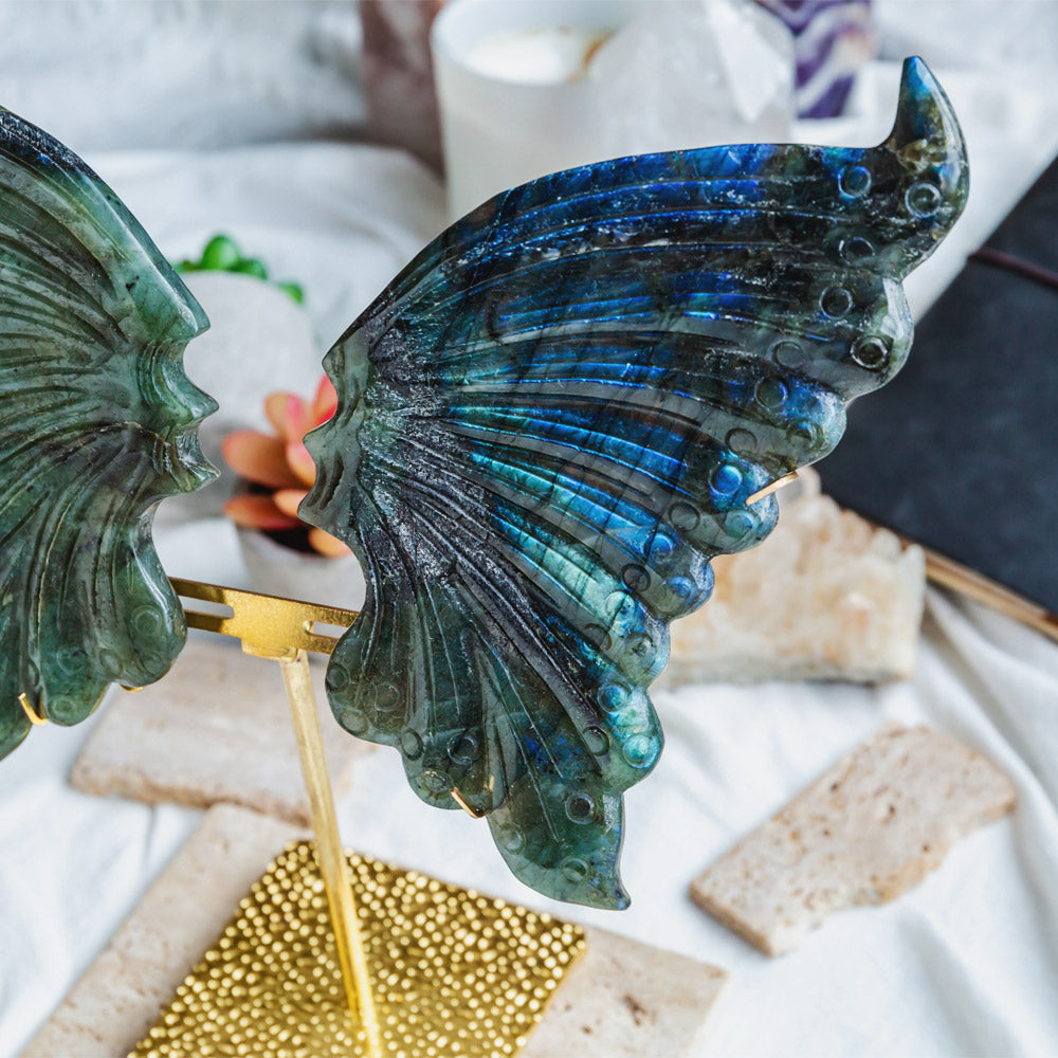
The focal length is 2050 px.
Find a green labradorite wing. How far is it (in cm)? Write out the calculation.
Position in the image: (600, 453)
Edges: (403, 758), (911, 59)
Span in pixels = √((911 − 403)² + (758 − 59)²) = 864 px
Real span ≈ 17.7 cm
Depth = focal length × real span / span in pixels = 2050 × 17.7 / 864 = 42.0 cm
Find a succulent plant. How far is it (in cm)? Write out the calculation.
Position in the image: (280, 469)
Edges: (276, 534), (287, 393)
Span in pixels = √((287 − 276)² + (534 − 393)²) = 141 px
Real span ≈ 4.2 cm
Depth = focal length × real span / span in pixels = 2050 × 4.2 / 141 = 61.1 cm
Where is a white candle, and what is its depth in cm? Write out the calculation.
Position in the image: (536, 54)
Edges: (466, 61), (605, 38)
Span in pixels = √((605 − 466)² + (61 − 38)²) = 141 px
Real span ≈ 5.2 cm
Depth = focal length × real span / span in pixels = 2050 × 5.2 / 141 = 75.6 cm
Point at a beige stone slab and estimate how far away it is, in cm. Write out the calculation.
Position in the image: (853, 835)
Edges: (716, 917), (983, 759)
Span in pixels = √((983 − 716)² + (917 − 759)²) = 310 px
Real span ≈ 8.7 cm
Depth = focal length × real span / span in pixels = 2050 × 8.7 / 310 = 57.5 cm
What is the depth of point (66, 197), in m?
0.421
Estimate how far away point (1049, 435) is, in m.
0.650
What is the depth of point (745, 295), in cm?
40.6
